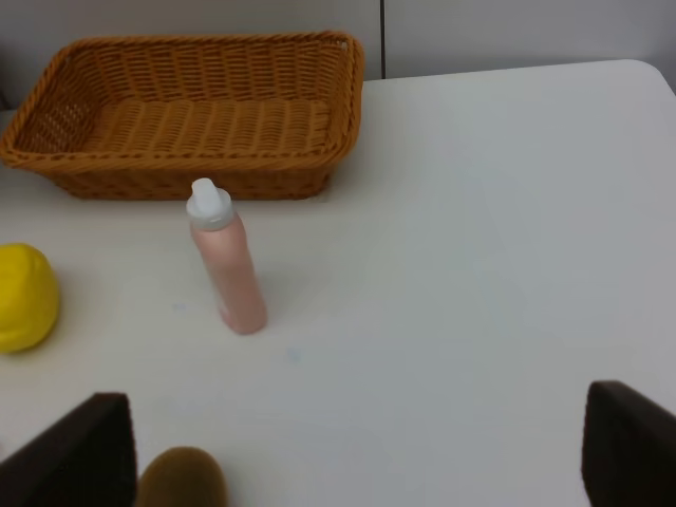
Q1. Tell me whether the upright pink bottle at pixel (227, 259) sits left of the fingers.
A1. Yes.

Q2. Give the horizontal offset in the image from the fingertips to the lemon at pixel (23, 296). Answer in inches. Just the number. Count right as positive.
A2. -8.5

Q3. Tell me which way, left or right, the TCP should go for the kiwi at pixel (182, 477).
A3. left

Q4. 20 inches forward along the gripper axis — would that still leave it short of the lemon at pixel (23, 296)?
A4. No.

